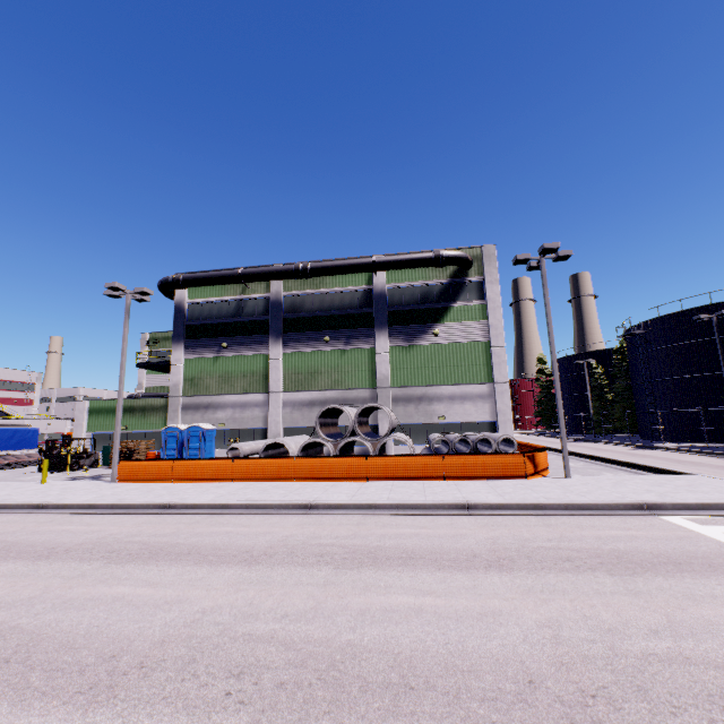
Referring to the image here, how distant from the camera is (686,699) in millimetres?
3584

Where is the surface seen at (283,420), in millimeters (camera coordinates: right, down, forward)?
(-5735, 4250, 26406)

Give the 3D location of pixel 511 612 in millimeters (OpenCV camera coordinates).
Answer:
(2192, 3664, 5293)

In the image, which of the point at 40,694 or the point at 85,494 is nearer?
the point at 40,694

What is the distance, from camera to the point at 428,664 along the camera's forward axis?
421 cm

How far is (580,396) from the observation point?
5481cm

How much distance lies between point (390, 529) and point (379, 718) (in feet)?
20.3

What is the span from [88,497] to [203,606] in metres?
11.8

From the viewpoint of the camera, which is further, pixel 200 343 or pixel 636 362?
pixel 636 362

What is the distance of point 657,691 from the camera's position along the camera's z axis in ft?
12.1

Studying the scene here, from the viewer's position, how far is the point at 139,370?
152 ft

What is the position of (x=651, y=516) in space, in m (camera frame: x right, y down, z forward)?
(8.03, 4.29, 10.06)

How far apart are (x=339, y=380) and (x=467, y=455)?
12668 mm

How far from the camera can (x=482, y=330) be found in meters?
25.5

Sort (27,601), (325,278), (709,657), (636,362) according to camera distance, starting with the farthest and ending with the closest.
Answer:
(636,362)
(325,278)
(27,601)
(709,657)

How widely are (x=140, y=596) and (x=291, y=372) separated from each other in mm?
21055

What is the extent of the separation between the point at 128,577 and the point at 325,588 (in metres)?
3.94

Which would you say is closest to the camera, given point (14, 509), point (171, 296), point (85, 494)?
point (14, 509)

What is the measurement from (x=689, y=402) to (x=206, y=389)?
42.4 meters

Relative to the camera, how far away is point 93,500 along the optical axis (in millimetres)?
13398

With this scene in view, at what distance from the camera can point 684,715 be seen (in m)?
3.40

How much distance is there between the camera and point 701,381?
32.5m

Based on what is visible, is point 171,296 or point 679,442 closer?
point 171,296
